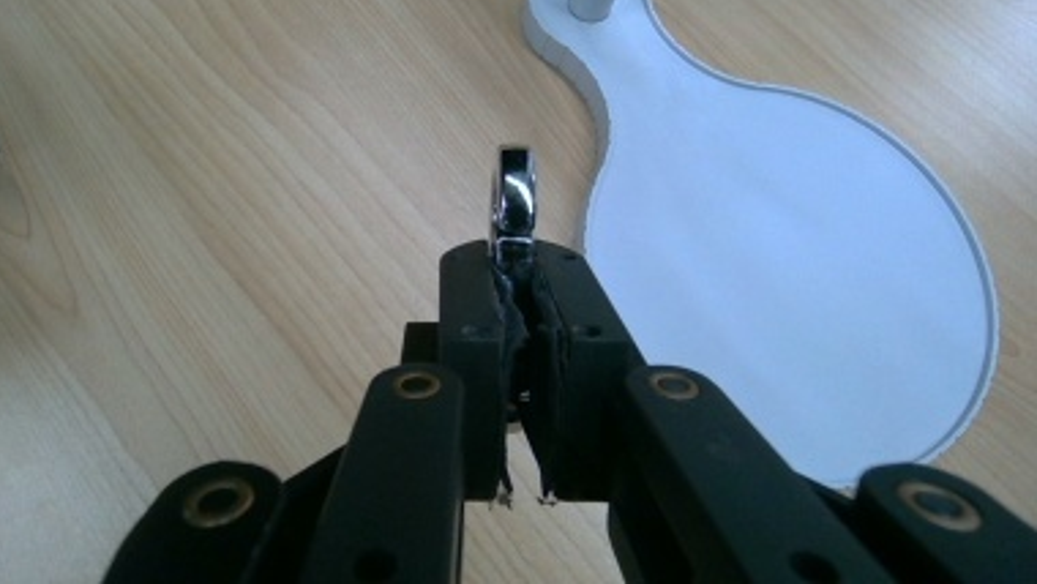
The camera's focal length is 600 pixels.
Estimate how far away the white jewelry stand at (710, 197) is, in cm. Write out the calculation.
True size ~ 22.8 cm
Opposite edges: (537, 54), (972, 414)
Apparent size = sqrt((972 - 537)**2 + (414 - 54)**2) = 565 px
Depth = focal length * true size / apparent size = 600 * 22.8 / 565 = 24.2 cm
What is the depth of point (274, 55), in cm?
27.0
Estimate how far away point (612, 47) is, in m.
0.269
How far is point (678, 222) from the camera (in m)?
0.242
